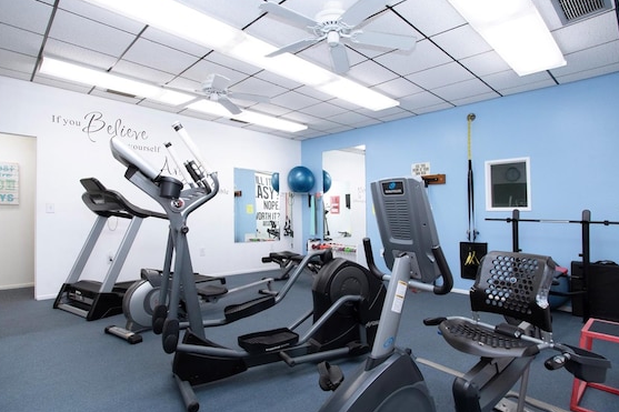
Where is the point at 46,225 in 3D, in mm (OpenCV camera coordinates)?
(-3535, 270, 4532)

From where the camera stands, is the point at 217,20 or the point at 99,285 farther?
the point at 99,285

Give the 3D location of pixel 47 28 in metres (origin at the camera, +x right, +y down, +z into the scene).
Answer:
(-2.41, -1.64, 3.12)

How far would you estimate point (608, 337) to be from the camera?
6.65 ft

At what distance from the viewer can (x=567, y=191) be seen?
4.37m

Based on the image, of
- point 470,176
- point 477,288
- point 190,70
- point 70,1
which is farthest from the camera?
point 470,176

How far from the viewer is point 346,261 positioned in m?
2.84

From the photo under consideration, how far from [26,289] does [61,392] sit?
13.4 feet

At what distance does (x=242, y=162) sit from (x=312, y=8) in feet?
13.8

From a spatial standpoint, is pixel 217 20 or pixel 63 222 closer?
pixel 217 20

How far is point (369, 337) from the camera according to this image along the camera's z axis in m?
2.81

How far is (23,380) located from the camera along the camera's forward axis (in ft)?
7.91

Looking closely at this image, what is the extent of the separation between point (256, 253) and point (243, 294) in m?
1.88

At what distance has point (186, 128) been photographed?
5891mm

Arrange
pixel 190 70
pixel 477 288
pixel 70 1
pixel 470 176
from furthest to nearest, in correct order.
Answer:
pixel 470 176
pixel 190 70
pixel 70 1
pixel 477 288

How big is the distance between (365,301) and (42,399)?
90.7 inches

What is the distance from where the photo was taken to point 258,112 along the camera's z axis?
5.71 metres

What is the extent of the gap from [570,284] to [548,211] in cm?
97

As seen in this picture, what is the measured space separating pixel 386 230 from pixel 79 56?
3.91 m

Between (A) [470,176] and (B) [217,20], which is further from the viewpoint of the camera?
(A) [470,176]

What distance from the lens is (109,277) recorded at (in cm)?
387

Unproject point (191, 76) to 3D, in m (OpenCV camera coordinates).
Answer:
(-1.44, -1.58, 4.17)

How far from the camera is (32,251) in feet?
18.4
